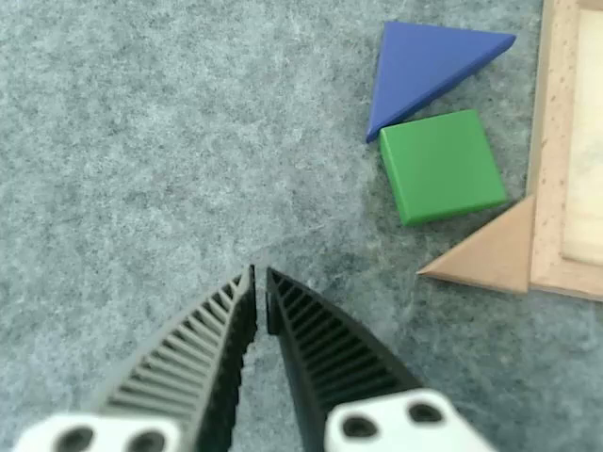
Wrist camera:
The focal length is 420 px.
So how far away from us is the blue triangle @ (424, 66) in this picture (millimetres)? 155 mm.
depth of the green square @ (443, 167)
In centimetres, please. 14.6 cm.
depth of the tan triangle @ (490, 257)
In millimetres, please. 139 mm.
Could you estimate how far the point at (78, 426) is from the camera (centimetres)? 7.0 cm.
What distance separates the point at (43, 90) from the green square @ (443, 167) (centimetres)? 15.7 cm.
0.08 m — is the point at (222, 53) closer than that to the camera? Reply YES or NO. NO.
